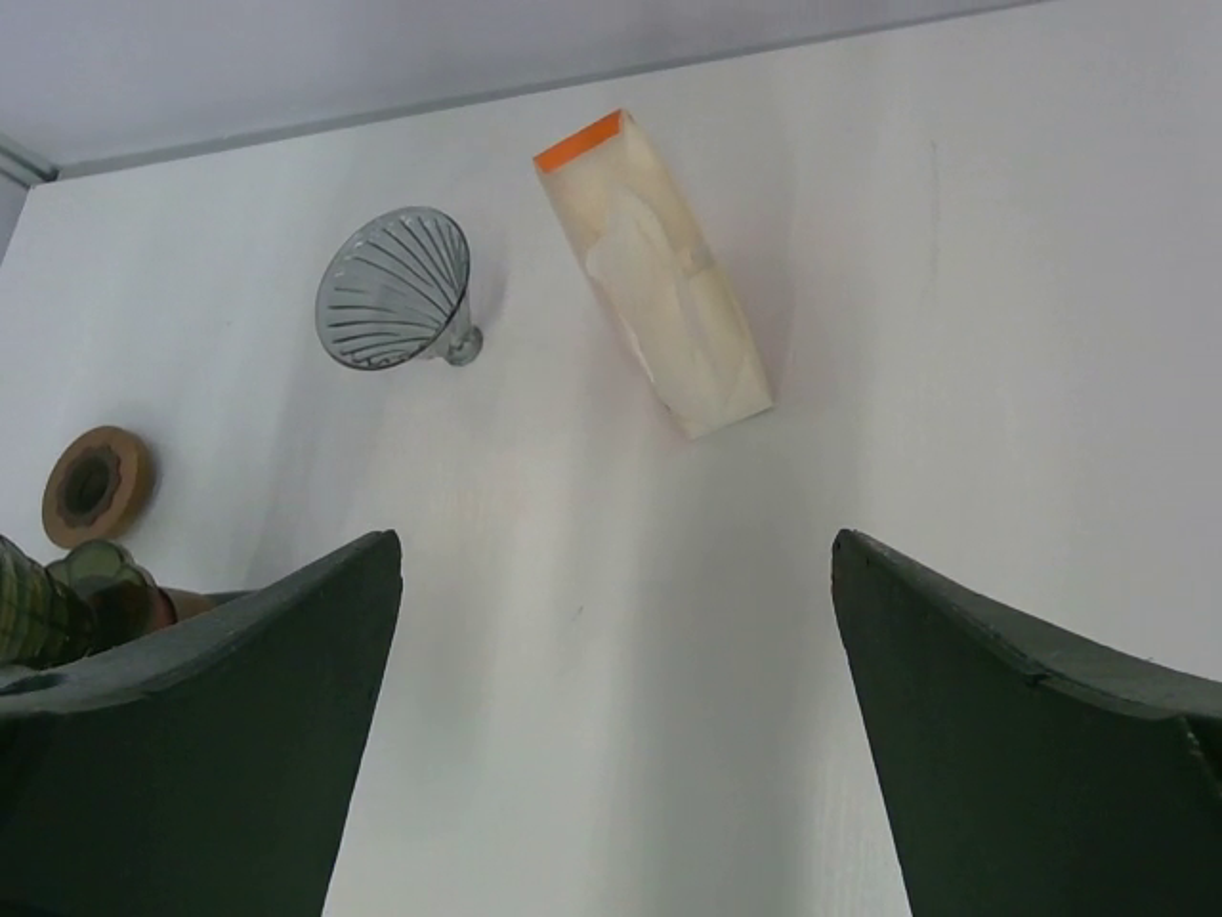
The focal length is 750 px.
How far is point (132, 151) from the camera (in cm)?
74.2
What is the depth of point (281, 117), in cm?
66.6
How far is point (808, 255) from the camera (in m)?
0.452
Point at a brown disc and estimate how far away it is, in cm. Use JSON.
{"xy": [100, 486], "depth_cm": 57.8}
